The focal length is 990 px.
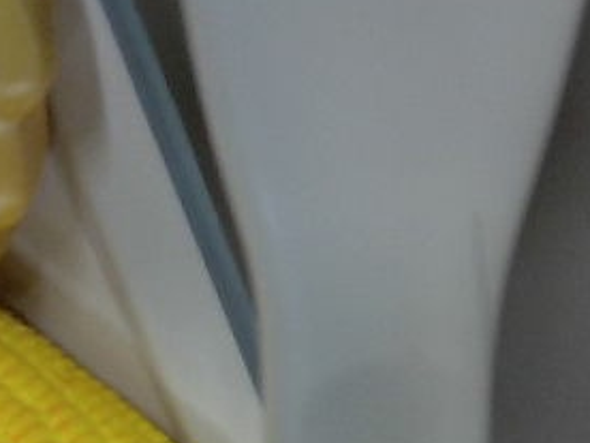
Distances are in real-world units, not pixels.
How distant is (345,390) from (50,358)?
123 millimetres

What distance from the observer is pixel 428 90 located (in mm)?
110

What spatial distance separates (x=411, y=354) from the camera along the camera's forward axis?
0.11m

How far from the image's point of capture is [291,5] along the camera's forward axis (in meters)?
0.11

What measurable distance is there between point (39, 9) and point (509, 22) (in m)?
0.08

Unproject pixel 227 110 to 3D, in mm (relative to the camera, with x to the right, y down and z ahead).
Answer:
(-8, -12, 113)

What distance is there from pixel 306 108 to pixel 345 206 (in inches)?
0.46

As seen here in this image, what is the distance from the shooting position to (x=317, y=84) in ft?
0.36

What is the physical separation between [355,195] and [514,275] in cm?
15.4

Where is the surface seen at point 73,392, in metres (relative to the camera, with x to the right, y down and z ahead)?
(-0.048, 0.037, 0.210)

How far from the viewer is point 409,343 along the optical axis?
107mm

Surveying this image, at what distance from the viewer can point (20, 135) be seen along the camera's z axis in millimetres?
164

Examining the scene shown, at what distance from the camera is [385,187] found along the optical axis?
0.11 meters

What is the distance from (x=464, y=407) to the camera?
0.355 feet

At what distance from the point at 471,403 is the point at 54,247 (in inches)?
5.29

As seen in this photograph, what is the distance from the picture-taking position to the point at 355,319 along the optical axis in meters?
0.11

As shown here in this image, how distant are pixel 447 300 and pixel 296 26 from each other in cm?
3.4

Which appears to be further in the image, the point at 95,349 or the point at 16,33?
the point at 95,349

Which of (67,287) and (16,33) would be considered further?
(67,287)

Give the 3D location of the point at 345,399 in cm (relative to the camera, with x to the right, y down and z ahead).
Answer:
(0.6, 1.9, 10.7)
